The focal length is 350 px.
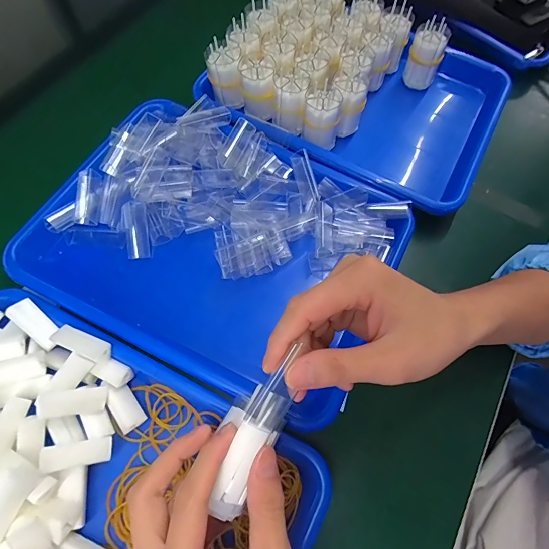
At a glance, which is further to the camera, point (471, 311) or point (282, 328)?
point (471, 311)

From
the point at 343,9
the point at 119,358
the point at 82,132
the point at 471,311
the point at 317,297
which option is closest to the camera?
the point at 317,297

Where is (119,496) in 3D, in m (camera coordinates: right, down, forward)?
(-0.119, 0.171, 0.277)

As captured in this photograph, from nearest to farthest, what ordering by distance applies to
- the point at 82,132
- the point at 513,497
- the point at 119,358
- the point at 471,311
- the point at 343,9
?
1. the point at 471,311
2. the point at 119,358
3. the point at 513,497
4. the point at 343,9
5. the point at 82,132

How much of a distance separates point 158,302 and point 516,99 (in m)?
0.534

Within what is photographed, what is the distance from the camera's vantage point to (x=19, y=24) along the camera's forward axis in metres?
1.448

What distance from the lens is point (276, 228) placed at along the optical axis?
1.158 ft

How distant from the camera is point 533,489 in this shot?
35.4 cm

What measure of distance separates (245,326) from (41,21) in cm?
179.6

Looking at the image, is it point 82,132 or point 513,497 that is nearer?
point 513,497

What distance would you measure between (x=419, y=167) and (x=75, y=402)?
16.37 inches

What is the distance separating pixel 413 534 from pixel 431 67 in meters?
0.495

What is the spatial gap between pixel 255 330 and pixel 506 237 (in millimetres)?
296

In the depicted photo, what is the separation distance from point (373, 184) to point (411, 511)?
311 mm

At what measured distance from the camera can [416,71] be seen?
0.436 metres

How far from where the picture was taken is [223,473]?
20.4 centimetres

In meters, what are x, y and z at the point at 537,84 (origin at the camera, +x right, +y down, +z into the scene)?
(0.369, -0.266, 0.482)

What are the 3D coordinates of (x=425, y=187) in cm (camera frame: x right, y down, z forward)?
(17.2, -9.8, 39.4)

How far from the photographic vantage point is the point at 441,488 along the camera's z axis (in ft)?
1.022

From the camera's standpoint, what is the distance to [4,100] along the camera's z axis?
1.536 meters

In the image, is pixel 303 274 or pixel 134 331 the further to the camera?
pixel 303 274

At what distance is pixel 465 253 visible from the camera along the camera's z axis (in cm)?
38.1

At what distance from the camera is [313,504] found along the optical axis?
0.860 feet
